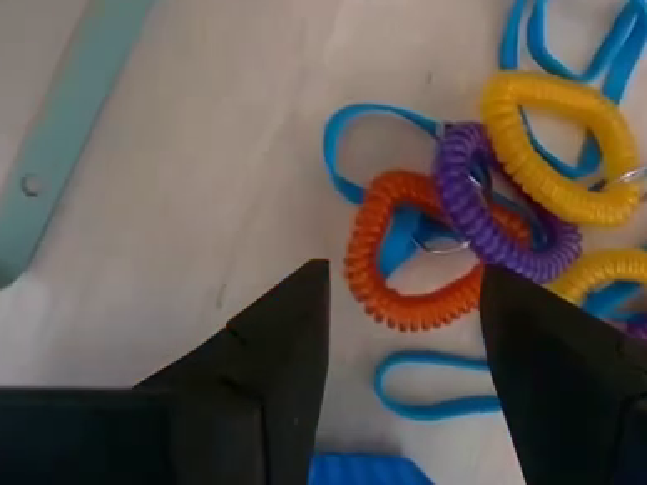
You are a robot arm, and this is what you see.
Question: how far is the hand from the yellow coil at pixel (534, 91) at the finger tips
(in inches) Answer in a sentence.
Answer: Right now, the yellow coil at pixel (534, 91) is 3.4 in from the gripper tips.

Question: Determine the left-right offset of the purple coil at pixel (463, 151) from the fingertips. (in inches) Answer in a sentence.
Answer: The left/right gap between the gripper fingers and the purple coil at pixel (463, 151) measures 0.9 in to the right.

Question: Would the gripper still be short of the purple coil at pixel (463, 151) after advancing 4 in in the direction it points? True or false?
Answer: False

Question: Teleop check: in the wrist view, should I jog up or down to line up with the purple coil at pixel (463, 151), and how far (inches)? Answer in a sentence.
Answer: The end-effector-frame vertical offset from the gripper line to the purple coil at pixel (463, 151) comes out to 0.5 in up.

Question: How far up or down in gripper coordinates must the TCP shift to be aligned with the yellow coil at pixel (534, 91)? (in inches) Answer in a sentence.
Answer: In the gripper frame, the vertical correction needed to align with the yellow coil at pixel (534, 91) is 1.1 in up.

